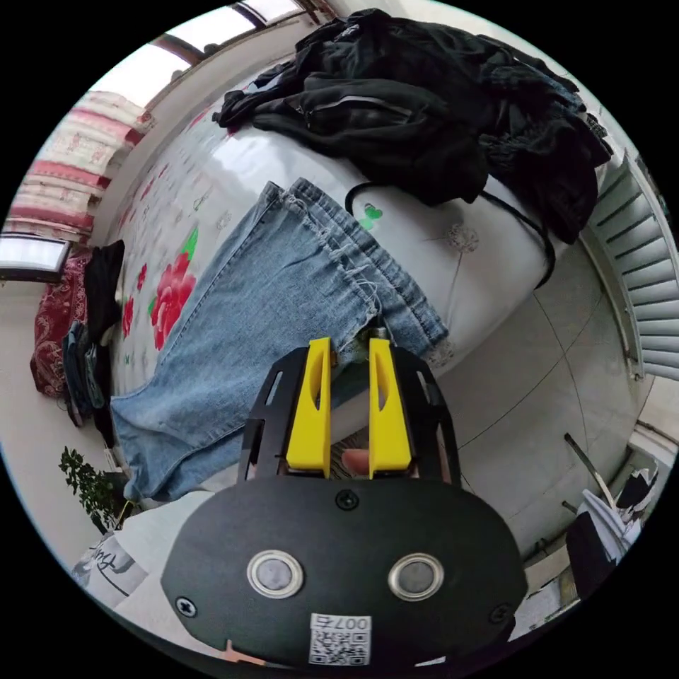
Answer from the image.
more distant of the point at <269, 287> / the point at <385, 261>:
The point at <269, 287>
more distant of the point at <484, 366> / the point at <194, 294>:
The point at <484, 366>
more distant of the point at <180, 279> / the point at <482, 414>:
The point at <482, 414>
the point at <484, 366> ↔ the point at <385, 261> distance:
1011 millimeters
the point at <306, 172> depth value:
228 millimeters
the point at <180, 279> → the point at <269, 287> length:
267 millimeters
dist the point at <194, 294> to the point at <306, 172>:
257 millimeters
